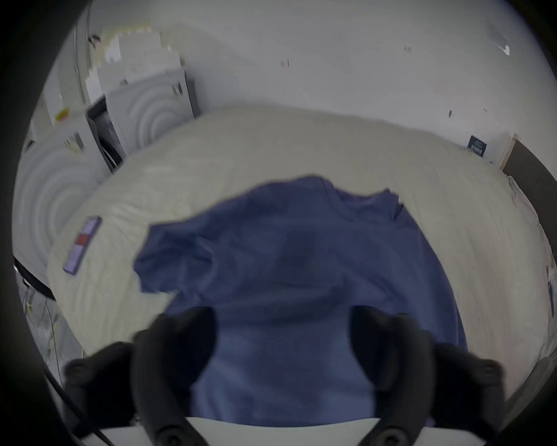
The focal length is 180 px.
Work out how far pixel 149,115 is from the camera's viewpoint. Use inches. No need to be exact. -> 25 inches
Estimate depth: pixel 327,94. Use inches. No need to be exact. -> 31 inches
which of pixel 147,139 and pixel 238,223 does the camera see from farther away -> pixel 147,139
